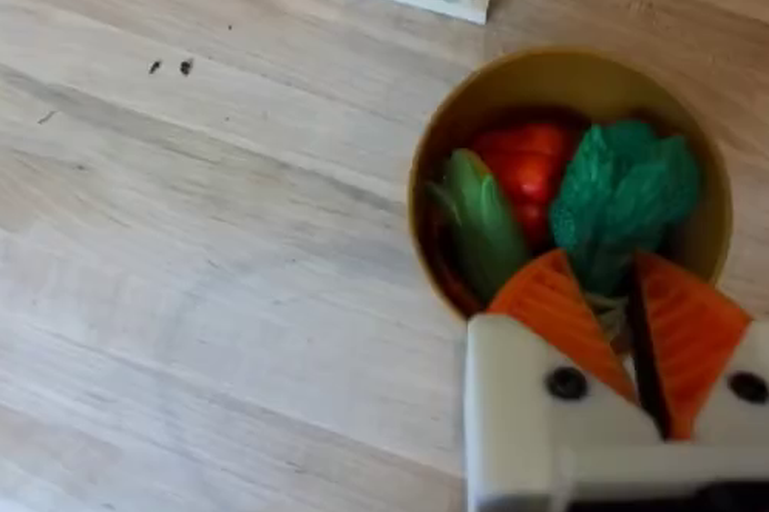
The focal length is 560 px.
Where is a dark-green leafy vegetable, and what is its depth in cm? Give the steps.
Location: (632, 195)
Endpoints: (575, 154), (661, 238)
Size in pixels = √((661 − 575)² + (238 − 154)²) = 120 px
Physical size ≈ 5.3 cm
Distance = focal length × physical size / size in pixels = 560 × 5.3 / 120 = 24.7 cm
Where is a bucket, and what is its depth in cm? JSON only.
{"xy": [423, 171], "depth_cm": 24.8}
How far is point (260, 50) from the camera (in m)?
0.348
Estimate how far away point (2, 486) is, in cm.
31.3
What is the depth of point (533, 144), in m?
0.276
